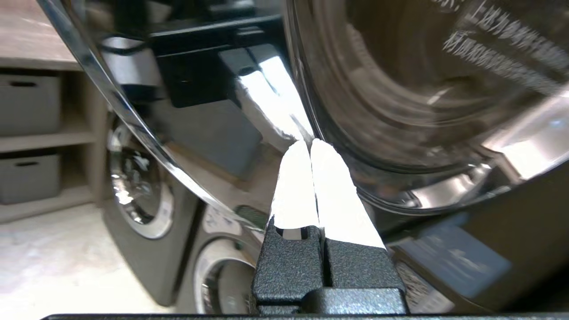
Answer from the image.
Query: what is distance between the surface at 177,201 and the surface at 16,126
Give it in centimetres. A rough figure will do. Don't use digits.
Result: Eighty-eight centimetres
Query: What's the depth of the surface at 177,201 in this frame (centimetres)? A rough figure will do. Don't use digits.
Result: One hundred one centimetres
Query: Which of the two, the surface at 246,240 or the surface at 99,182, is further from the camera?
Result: The surface at 99,182
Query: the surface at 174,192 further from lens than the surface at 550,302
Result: Yes
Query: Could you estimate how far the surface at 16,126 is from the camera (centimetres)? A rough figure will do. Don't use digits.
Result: One hundred twenty-five centimetres
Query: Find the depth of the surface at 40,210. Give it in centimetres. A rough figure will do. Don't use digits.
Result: One hundred forty-nine centimetres
